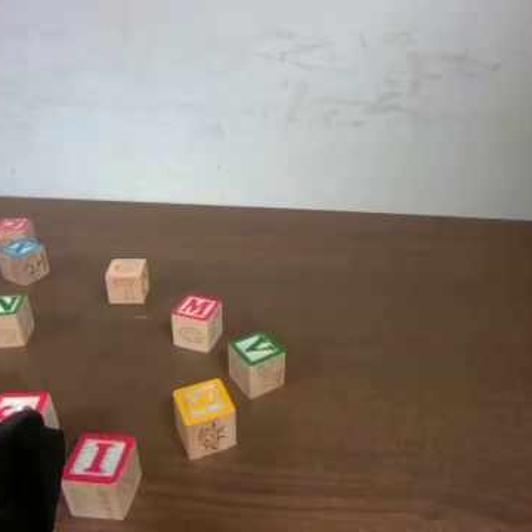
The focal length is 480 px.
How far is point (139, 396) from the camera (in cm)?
33.1
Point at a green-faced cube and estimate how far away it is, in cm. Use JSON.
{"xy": [256, 353], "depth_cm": 32.9}
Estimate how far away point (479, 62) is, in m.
0.534
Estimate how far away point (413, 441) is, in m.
0.307
